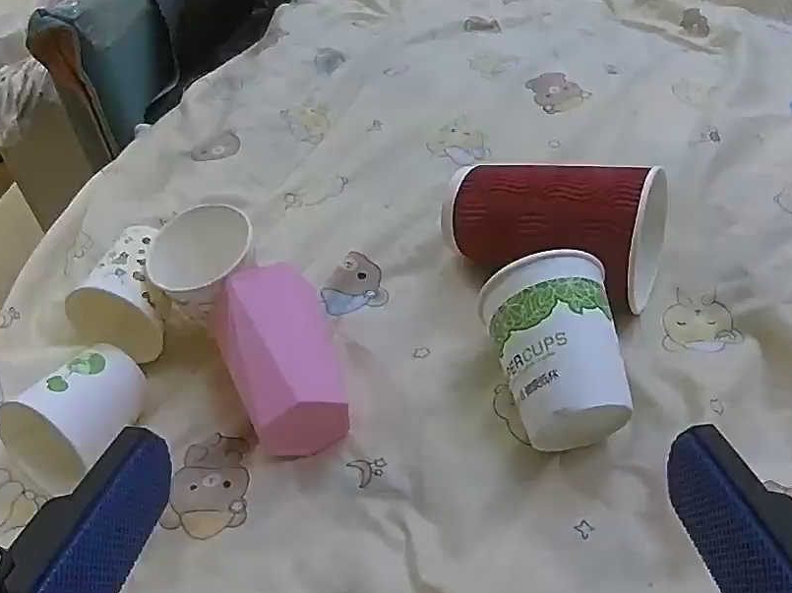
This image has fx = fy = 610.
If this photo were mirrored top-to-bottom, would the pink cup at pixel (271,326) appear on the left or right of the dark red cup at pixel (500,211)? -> left
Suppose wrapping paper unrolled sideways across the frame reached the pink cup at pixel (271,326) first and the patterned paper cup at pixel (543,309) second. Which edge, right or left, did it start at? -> left
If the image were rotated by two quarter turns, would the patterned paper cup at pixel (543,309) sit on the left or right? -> left
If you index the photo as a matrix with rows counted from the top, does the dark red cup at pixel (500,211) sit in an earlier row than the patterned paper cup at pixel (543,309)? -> yes
